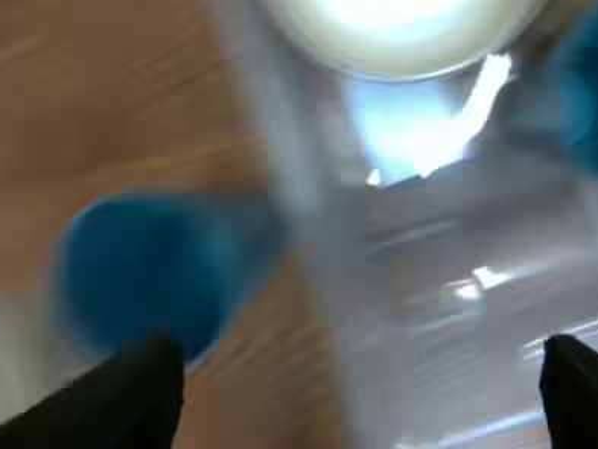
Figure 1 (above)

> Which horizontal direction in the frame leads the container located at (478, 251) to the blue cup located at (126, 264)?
left
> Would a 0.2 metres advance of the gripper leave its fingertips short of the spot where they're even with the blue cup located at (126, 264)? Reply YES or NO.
NO
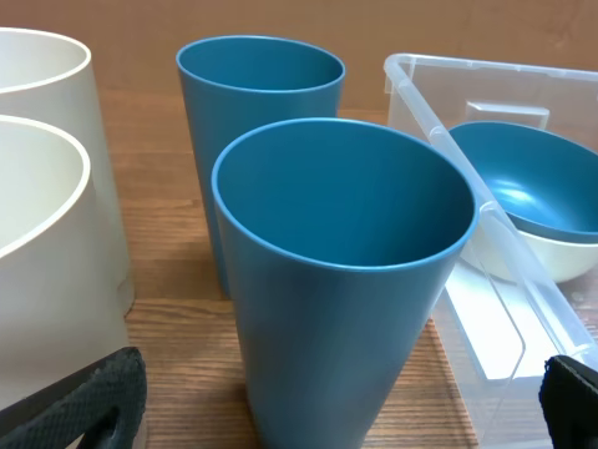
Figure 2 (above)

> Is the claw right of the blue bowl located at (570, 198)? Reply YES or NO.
NO
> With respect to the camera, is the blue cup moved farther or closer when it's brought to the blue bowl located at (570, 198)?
farther
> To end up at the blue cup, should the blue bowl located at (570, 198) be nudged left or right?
left
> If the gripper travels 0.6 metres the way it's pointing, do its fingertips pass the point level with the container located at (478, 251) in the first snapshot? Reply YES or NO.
YES
